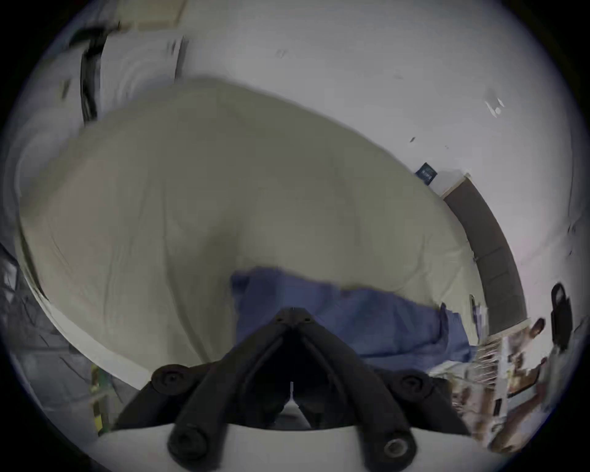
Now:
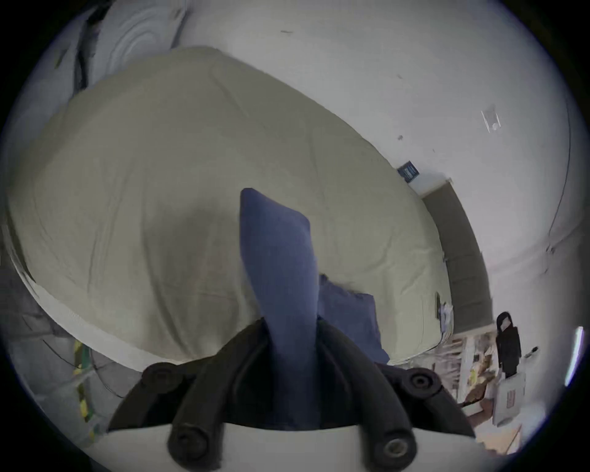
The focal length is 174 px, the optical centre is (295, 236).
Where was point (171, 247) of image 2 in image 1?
[196, 269]
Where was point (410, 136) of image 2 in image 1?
[422, 138]
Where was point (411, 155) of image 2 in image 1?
[425, 156]
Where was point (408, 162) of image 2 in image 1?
[425, 164]
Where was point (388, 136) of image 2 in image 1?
[402, 140]
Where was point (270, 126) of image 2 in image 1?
[288, 140]
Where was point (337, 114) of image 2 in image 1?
[349, 125]
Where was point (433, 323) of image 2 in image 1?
[470, 327]
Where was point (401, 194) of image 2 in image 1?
[424, 197]
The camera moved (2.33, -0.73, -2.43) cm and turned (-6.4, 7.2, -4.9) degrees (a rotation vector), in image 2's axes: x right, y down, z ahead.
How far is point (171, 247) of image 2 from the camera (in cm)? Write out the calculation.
Match in image 1: (196, 269)
Lens distortion: too large to triangulate
Depth ≈ 20.3 cm
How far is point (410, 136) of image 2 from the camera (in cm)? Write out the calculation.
Match in image 1: (422, 138)
Lens distortion: too large to triangulate
Depth ≈ 90.4 cm
